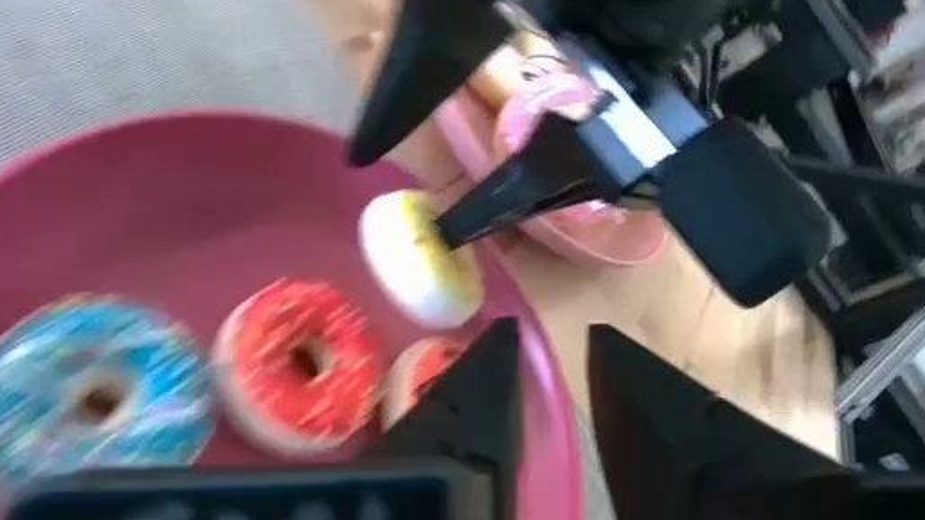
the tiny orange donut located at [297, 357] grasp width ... 5 centimetres
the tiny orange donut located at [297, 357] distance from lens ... 17 centimetres
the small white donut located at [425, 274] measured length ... 5 centimetres
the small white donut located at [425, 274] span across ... 2 centimetres
